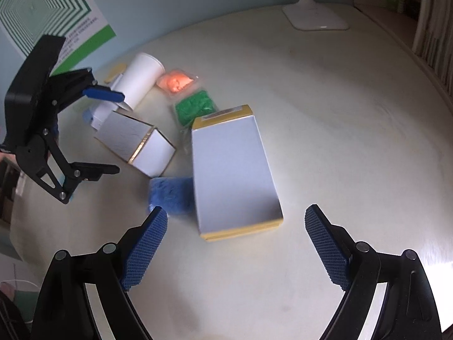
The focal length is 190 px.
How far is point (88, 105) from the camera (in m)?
0.39
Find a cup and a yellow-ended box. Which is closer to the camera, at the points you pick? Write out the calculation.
Cup: pixel (140, 81), depth ≈ 26.2 cm
Yellow-ended box: pixel (233, 172), depth ≈ 14.5 cm
Depths: 14.5 < 26.2
Answer: yellow-ended box
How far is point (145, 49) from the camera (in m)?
0.42
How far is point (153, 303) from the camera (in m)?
0.14
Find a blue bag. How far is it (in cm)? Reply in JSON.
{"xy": [170, 194], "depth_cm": 17.1}
